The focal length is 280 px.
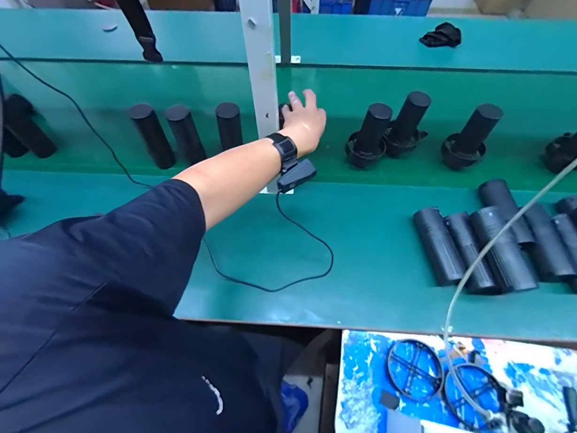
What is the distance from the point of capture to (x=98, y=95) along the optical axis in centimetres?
115.6

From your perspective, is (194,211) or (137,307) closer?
(137,307)

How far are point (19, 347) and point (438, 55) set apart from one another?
1283mm

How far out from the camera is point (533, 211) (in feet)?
2.031

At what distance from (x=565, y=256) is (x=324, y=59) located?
890 mm

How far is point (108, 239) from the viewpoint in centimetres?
24.8

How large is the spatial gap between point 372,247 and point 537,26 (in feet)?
4.118

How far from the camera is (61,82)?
1.077 metres

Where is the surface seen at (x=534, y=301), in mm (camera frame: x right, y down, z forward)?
(520, 180, 586)

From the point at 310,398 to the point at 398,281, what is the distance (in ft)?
2.539

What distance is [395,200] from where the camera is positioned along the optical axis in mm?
691

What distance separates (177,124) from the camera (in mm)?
622

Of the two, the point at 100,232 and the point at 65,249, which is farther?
the point at 100,232

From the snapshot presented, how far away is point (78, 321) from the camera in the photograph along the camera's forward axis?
19.1 centimetres

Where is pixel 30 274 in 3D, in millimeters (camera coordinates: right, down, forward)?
(-169, 38, 183)

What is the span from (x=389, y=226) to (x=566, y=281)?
1.206 ft

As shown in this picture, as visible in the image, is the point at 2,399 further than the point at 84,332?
No

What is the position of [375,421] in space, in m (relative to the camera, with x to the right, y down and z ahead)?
(0.152, 0.358, 0.484)

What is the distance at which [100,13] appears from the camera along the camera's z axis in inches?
41.71

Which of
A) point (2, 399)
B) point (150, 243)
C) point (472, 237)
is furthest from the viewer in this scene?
point (472, 237)

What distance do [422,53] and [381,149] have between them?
1.952 ft

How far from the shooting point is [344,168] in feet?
2.523

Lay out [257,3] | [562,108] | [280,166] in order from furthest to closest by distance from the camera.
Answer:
[562,108]
[280,166]
[257,3]
